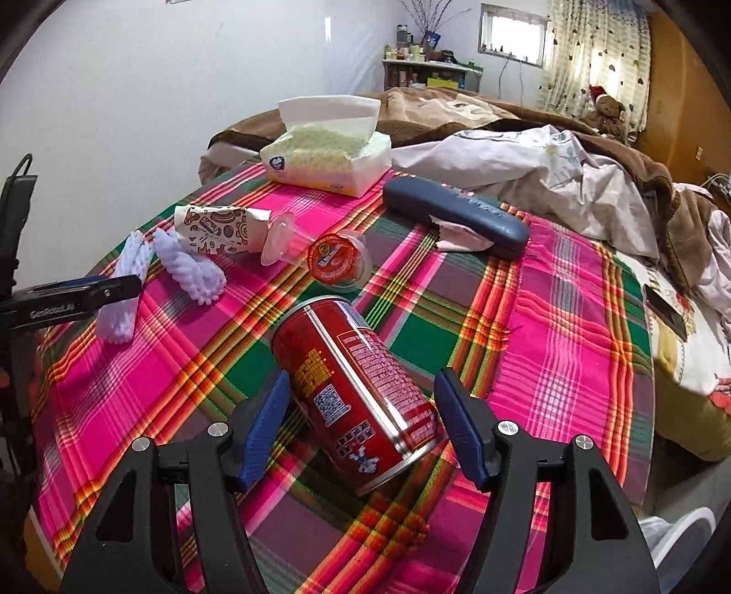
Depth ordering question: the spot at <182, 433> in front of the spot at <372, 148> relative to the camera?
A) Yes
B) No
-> A) Yes
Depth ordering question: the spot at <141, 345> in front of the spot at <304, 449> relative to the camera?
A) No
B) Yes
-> A) No
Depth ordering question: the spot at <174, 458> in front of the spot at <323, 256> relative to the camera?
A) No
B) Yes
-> B) Yes
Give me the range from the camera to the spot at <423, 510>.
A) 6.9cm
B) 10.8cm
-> B) 10.8cm
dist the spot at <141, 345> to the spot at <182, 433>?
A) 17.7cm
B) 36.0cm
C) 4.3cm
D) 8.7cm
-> D) 8.7cm
